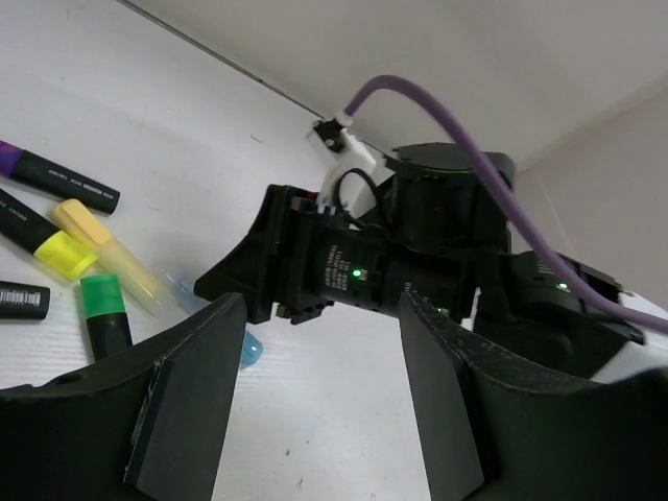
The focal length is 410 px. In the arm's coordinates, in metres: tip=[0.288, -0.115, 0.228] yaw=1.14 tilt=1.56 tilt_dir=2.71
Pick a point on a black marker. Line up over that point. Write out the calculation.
Black marker: at (24, 302)
Going straight down, the gripper lands at: (123, 429)
Offset right in the image ≈ -0.087 m
Offset up in the image ≈ 0.061 m
Image right, in the arm's axes = (cos(yaw), sin(yaw)) = (cos(1.14), sin(1.14)) = (0.418, 0.909)
Image up, in the arm's axes = (-sin(yaw), cos(yaw)) = (-0.909, 0.418)
Move = offset right × image right + offset up × image up = -0.087 × (0.418, 0.909) + 0.061 × (-0.909, 0.418) = (-0.092, -0.054) m
New position = tip + move = (0.288, -0.115) + (-0.092, -0.054) = (0.196, -0.169) m
Length of the move = √((-0.092)² + (-0.054)²) = 0.107 m
Already lined up (within 0.02 m)? 0.107 ≥ 0.02, so no
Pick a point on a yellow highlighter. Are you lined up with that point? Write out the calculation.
Yellow highlighter: at (70, 214)
Going straight down, the gripper lands at: (123, 429)
Offset right in the image ≈ -0.088 m
Offset up in the image ≈ 0.134 m
Image right, in the arm's axes = (cos(yaw), sin(yaw)) = (cos(1.14), sin(1.14)) = (0.418, 0.909)
Image up, in the arm's axes = (-sin(yaw), cos(yaw)) = (-0.909, 0.418)
Move = offset right × image right + offset up × image up = -0.088 × (0.418, 0.909) + 0.134 × (-0.909, 0.418) = (-0.159, -0.024) m
New position = tip + move = (0.288, -0.115) + (-0.159, -0.024) = (0.129, -0.139) m
Length of the move = √((-0.159)² + (-0.024)²) = 0.161 m
Lined up (within 0.02 m)? 0.161 ≥ 0.02, so no
